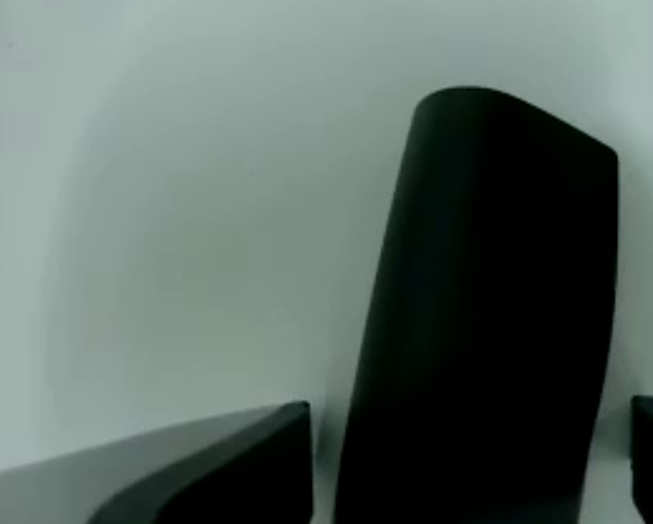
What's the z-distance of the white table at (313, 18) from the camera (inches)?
The white table at (313, 18) sits 5.9 in from the camera.

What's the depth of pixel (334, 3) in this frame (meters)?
Pixel (334, 3) lies at roughly 0.149 m from the camera.

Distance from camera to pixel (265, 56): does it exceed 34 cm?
no

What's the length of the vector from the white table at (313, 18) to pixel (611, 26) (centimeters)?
A string stretched from the white table at (313, 18) to pixel (611, 26) would measure 13.2 cm.

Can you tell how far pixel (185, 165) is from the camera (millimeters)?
The distance from the camera to pixel (185, 165) is 146 mm.

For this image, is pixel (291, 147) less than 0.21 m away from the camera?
yes

